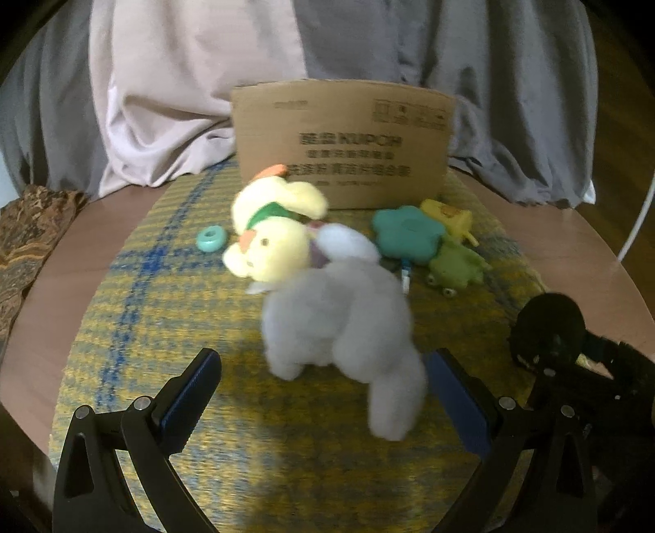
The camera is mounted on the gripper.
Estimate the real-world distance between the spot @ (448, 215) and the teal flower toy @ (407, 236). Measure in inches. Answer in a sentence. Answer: From the spot @ (448, 215) to the teal flower toy @ (407, 236) it is 2.5 inches.
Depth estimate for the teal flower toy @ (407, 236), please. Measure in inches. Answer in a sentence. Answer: The camera is separated from the teal flower toy @ (407, 236) by 8.6 inches.
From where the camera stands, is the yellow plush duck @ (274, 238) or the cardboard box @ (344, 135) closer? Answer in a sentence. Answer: For the yellow plush duck @ (274, 238) versus the cardboard box @ (344, 135), closer to the camera is the yellow plush duck.
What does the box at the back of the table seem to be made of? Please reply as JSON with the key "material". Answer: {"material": "cardboard"}
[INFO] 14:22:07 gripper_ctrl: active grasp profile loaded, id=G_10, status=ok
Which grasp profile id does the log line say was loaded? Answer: G_10
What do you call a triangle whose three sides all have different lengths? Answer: A triangle with three sides of different lengths is called a scalene triangle.
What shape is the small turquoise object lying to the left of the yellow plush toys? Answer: Round
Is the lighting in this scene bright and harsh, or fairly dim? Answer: Fairly dim
